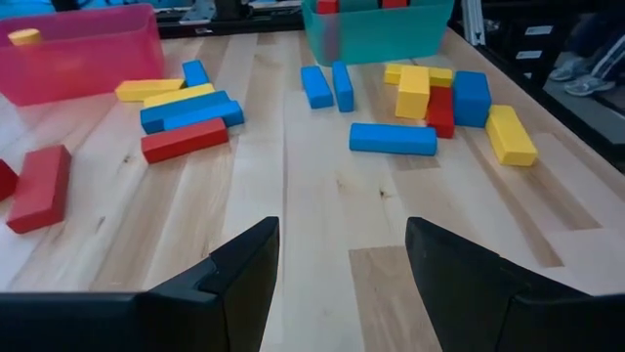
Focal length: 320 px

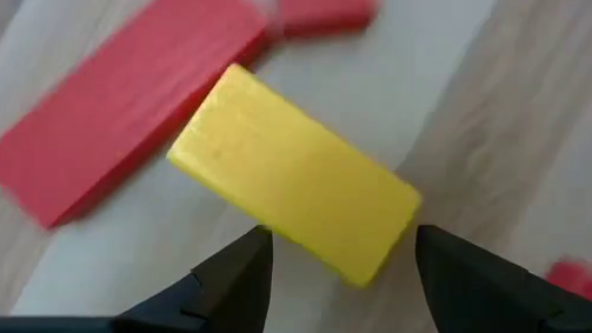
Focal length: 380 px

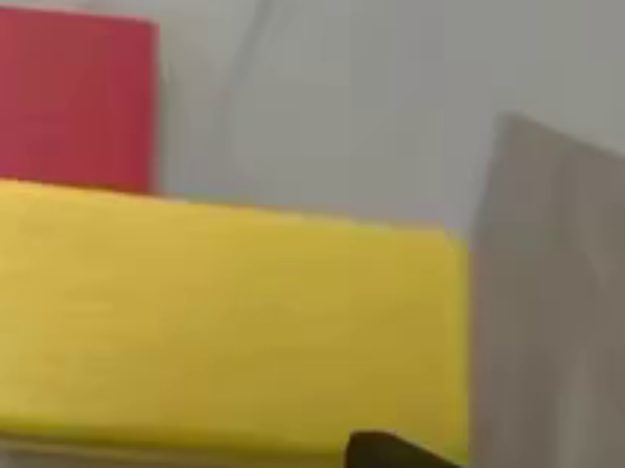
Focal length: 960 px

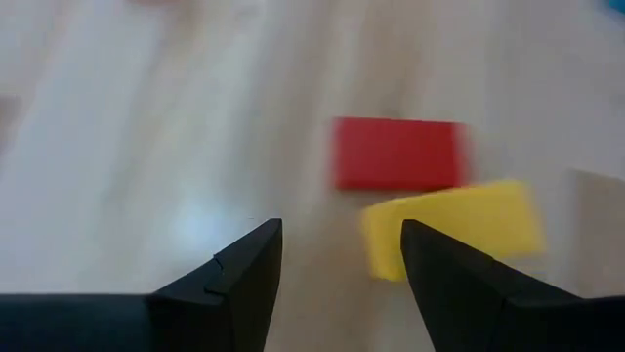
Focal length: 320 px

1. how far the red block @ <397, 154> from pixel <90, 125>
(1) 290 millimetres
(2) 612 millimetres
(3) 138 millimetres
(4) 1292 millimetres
(3) 138 millimetres
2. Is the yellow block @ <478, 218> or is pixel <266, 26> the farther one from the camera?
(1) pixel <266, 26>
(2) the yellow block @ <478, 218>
(1) pixel <266, 26>
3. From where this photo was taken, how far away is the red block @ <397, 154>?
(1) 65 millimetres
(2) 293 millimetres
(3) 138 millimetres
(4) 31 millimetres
(3) 138 millimetres
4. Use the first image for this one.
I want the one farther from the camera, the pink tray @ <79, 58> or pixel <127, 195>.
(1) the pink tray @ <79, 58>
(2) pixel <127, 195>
(1) the pink tray @ <79, 58>
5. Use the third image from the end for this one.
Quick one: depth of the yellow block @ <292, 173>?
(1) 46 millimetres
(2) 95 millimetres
(2) 95 millimetres
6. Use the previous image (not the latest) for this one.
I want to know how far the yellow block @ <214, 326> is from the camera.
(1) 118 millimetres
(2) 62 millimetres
(1) 118 millimetres
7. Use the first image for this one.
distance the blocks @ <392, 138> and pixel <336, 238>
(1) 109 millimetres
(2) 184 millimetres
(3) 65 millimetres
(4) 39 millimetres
(1) 109 millimetres
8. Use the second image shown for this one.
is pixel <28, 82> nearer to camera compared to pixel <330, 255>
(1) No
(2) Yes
(1) No
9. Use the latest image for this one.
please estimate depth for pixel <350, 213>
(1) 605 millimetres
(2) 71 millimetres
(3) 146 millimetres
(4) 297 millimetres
(3) 146 millimetres
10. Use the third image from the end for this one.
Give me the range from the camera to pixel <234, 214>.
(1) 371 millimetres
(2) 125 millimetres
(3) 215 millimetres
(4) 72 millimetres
(2) 125 millimetres
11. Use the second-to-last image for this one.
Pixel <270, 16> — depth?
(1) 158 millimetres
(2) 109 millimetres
(1) 158 millimetres
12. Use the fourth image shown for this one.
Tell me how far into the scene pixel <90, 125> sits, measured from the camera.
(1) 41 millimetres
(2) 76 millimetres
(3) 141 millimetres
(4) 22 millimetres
(3) 141 millimetres
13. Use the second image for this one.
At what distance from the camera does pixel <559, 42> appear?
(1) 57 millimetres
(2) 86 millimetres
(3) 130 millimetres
(3) 130 millimetres
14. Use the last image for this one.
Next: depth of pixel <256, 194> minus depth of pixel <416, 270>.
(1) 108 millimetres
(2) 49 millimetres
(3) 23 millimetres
(2) 49 millimetres
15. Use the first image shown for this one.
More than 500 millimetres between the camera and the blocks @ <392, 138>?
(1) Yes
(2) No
(2) No
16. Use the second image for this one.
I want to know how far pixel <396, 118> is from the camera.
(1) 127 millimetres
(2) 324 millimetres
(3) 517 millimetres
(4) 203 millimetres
(1) 127 millimetres
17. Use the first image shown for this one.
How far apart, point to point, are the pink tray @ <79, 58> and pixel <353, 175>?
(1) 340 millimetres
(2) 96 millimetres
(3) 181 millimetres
(1) 340 millimetres
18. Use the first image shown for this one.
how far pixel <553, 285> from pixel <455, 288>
20 millimetres
